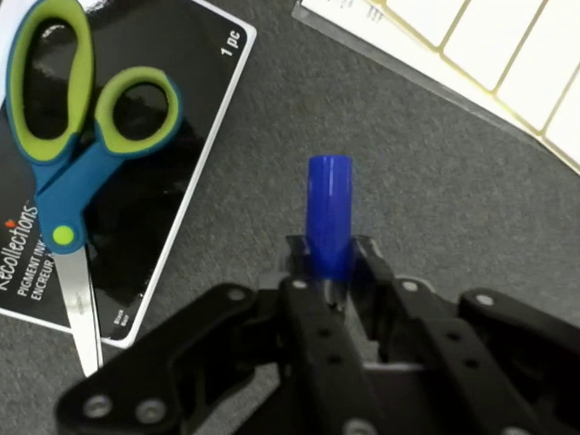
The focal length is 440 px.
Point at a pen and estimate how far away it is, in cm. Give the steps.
Pixel: (330, 214)
Edge pixels: (305, 232), (350, 233)
Size in pixels = √((350 - 305)² + (233 - 232)²) = 45 px
Physical size ≈ 1.6 cm
Distance from the camera = focal length · physical size / size in pixels = 440 · 1.6 / 45 = 15.6 cm
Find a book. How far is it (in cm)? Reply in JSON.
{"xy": [150, 212], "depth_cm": 24.4}
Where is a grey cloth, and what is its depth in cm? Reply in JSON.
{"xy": [439, 181], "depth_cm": 30.5}
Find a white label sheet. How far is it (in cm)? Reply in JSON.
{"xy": [507, 54], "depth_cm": 30.2}
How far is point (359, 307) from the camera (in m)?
0.155
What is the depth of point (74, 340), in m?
0.258
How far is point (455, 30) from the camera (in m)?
0.290
